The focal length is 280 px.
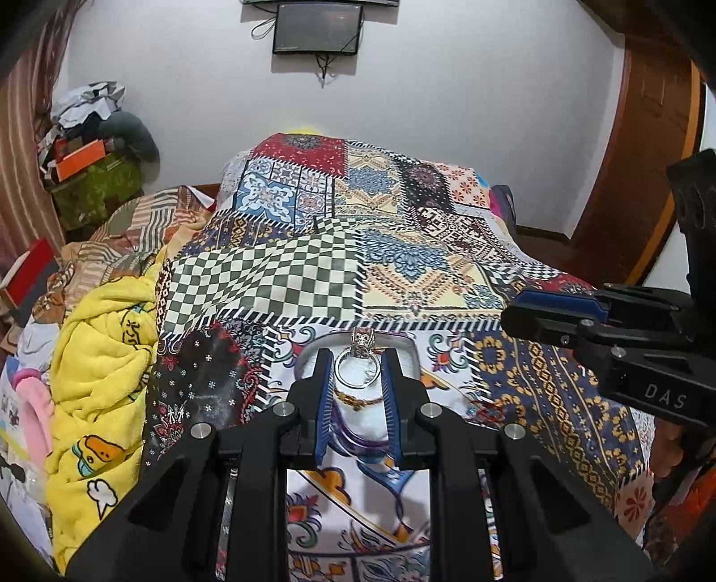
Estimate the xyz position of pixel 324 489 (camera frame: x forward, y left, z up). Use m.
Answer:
(0.155, 0.024, -0.141)

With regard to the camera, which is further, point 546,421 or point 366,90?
point 366,90

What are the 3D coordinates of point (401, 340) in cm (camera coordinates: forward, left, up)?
(23.0, -3.6, -4.4)

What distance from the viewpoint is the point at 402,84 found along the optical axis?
1103 mm

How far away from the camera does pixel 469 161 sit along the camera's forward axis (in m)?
1.434

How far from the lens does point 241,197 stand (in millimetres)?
481

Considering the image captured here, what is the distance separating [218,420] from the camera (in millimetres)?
190

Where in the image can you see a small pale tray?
(405,353)

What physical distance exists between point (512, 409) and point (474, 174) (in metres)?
0.760

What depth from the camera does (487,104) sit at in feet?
3.847

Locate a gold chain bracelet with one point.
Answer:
[356, 402]

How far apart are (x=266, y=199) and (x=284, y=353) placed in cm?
37.6

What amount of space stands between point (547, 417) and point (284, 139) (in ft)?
2.579

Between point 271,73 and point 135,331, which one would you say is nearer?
point 135,331

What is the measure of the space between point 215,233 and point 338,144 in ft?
1.508

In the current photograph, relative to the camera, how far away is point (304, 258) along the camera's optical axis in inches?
11.94

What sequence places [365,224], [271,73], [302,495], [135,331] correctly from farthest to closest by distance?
[271,73], [365,224], [135,331], [302,495]

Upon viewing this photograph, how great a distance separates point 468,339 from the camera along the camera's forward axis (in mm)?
273

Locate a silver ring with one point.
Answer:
[358,365]

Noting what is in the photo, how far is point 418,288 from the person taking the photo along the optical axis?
11.71 inches
